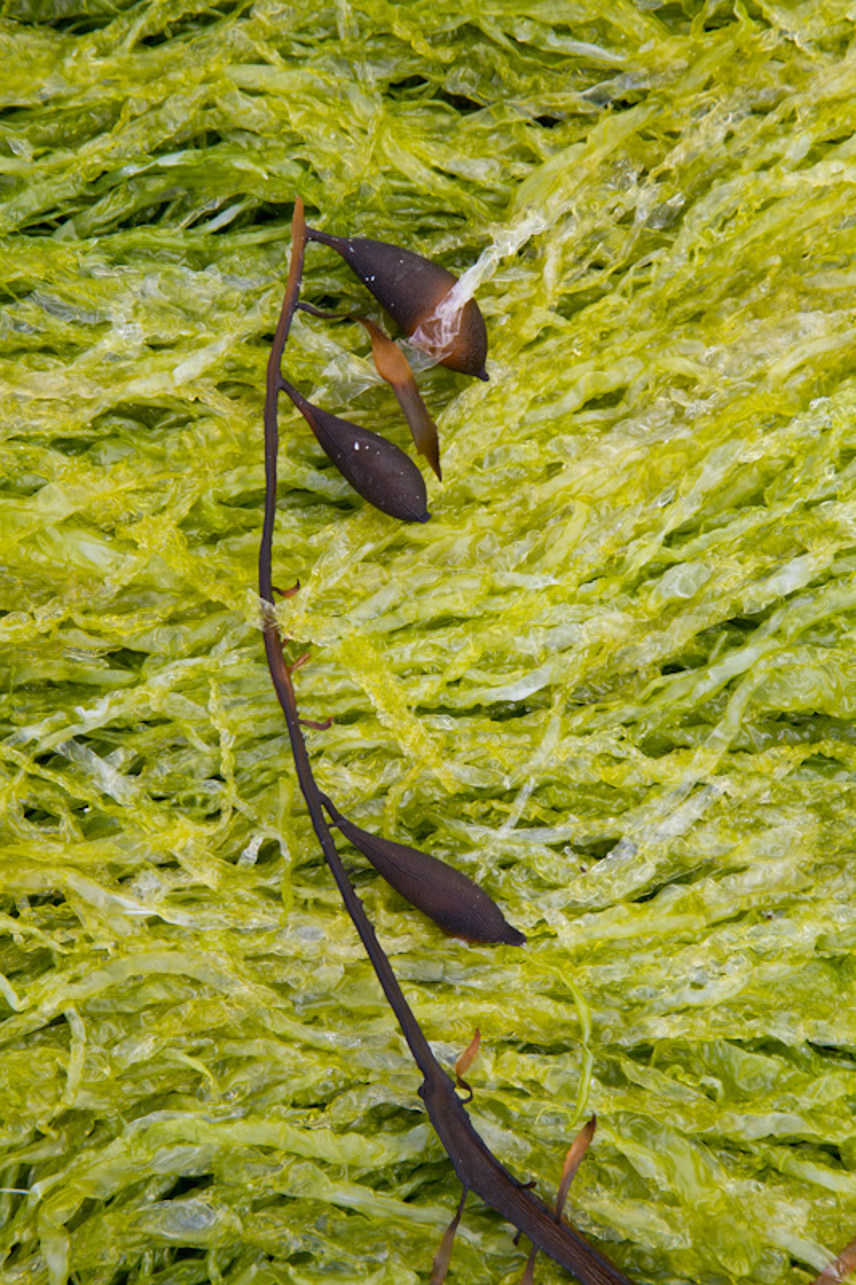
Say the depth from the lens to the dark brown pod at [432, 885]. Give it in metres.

0.228 m or so.

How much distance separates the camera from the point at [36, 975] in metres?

0.240 m from the camera.

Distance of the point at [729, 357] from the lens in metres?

I'd estimate 0.240 m.

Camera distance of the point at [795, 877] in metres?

The camera is 0.239 m from the point at [795, 877].

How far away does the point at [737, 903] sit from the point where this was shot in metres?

0.238 m, roughly.

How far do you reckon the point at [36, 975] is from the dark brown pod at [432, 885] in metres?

Around 0.078 m, point to point.

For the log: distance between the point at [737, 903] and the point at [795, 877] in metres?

0.012 m or so.

